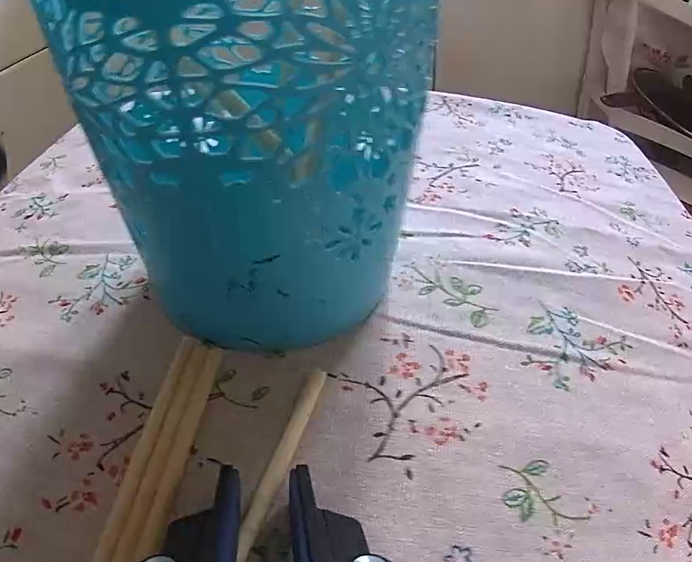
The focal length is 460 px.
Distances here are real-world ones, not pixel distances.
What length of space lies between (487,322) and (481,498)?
74 mm

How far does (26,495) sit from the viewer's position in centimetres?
10.8

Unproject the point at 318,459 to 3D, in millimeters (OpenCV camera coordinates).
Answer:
(-7, 53, 129)

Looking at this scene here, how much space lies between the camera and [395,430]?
138 mm

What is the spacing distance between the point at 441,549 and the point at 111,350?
0.136 meters

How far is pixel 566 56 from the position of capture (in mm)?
923

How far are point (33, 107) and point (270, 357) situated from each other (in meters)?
1.426

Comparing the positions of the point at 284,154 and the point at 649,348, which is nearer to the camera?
the point at 284,154

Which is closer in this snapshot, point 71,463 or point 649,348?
point 71,463

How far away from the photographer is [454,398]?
0.148 meters

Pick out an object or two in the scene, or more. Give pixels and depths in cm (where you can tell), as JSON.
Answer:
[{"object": "white shelf rack", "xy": [686, 88]}, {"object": "floral tablecloth", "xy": [560, 392], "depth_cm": 15.1}, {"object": "teal perforated utensil holder", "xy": [247, 117], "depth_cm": 9.9}]

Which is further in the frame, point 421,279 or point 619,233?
point 619,233

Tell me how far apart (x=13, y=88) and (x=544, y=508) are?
4.880ft

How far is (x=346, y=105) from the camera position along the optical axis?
0.351 ft

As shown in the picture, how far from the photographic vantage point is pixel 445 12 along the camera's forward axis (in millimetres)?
939

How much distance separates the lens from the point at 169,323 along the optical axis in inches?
6.68

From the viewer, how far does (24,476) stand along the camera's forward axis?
0.369 ft

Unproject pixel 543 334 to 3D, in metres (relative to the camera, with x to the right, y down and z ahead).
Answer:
(0.080, 0.018, 0.172)
